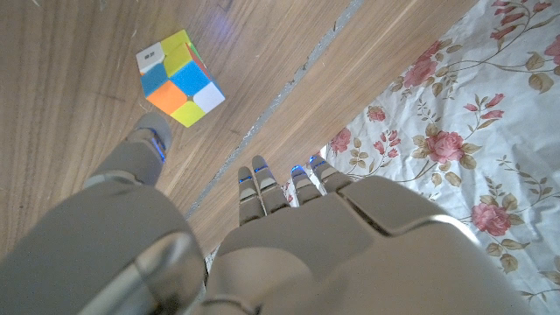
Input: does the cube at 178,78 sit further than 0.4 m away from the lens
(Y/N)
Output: N
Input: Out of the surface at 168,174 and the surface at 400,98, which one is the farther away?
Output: surface at 400,98
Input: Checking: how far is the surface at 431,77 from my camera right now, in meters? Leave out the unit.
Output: 0.386
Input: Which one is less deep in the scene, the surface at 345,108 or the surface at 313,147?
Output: surface at 345,108
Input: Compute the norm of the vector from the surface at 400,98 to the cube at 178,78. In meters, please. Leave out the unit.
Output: 0.440
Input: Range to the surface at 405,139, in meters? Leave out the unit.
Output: 0.403
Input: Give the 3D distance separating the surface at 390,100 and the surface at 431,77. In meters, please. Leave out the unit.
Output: 0.076
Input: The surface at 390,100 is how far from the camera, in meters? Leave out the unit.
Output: 0.434
